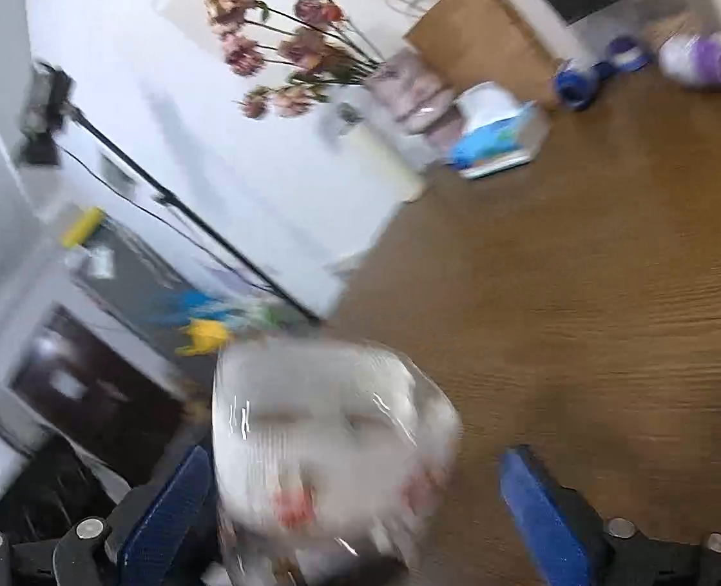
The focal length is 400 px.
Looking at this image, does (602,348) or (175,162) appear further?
(175,162)

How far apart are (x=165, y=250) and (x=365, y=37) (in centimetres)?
226.2

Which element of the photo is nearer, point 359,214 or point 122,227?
point 359,214

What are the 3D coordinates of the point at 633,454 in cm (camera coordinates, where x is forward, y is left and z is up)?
(15.9, -14.5, -8.0)

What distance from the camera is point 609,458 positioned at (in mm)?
169

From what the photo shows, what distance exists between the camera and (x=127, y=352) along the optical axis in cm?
314.2

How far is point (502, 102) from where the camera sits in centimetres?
49.8

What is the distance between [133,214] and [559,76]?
8.342ft

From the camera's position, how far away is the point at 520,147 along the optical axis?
0.48m

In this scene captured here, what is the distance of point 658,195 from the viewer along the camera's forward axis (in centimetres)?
26.2

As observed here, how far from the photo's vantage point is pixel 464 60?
59.6 centimetres

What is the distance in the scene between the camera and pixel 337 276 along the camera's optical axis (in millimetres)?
1582

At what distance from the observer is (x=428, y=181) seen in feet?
2.55

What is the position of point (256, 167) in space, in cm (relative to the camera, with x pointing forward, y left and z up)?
(126.4, 34.6, 42.8)

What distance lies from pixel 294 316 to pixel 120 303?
4.624ft

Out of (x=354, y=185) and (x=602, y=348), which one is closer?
(x=602, y=348)

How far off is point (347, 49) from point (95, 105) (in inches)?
57.89
